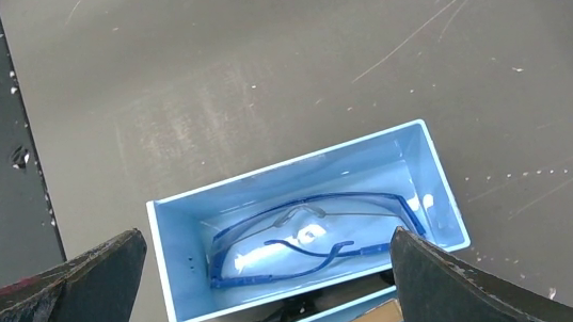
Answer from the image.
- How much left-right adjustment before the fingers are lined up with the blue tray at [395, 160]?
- 0.09 metres right to line up with the blue tray at [395, 160].
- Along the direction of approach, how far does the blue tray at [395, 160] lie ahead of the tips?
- The blue tray at [395, 160] is 0.12 metres ahead.
